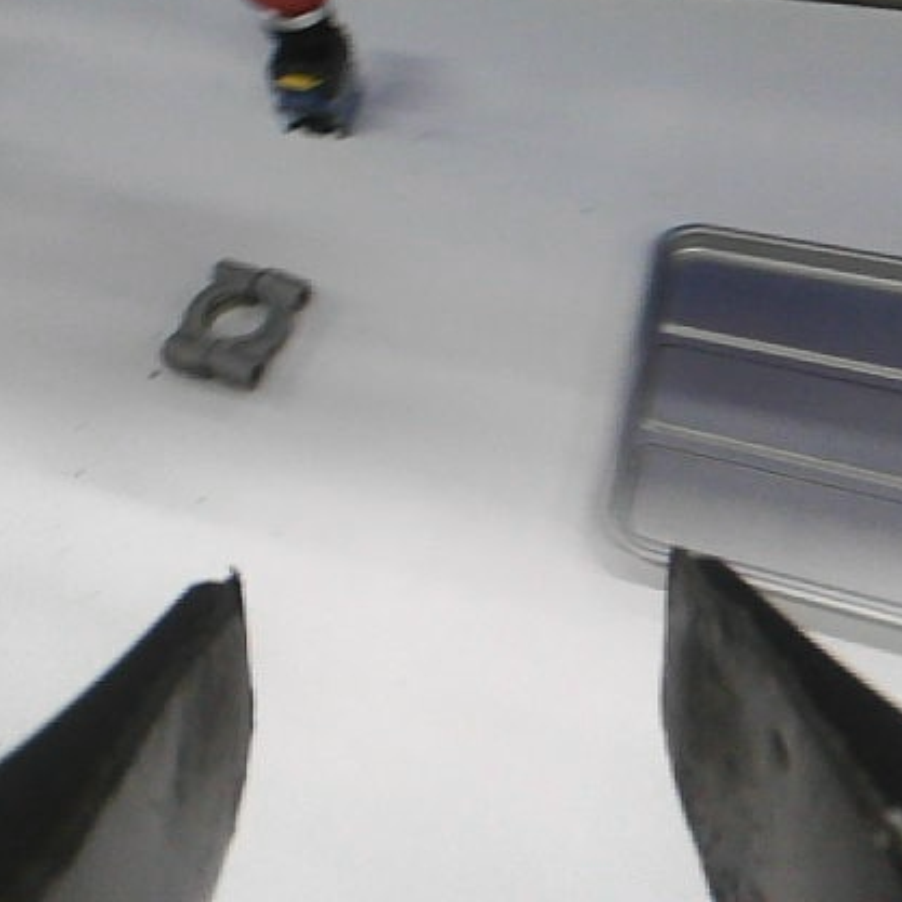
(1) How far away along the pointing direction is the shallow silver-grey metal tray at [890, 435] from the gripper fingertips?
1) 844 mm 2) 241 mm 3) 451 mm
Solution: 2) 241 mm
(2) If you want to line up with the shallow silver-grey metal tray, is it a left or a right move?
1) right 2) left
Solution: 1) right
